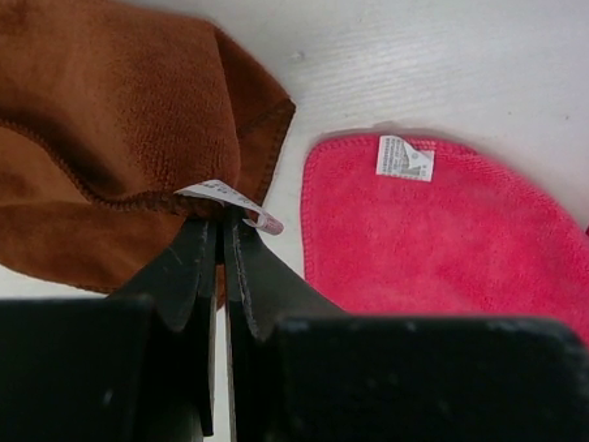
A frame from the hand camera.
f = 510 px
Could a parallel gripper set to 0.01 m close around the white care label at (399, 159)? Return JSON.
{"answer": false}

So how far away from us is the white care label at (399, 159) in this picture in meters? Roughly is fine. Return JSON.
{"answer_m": 0.24}

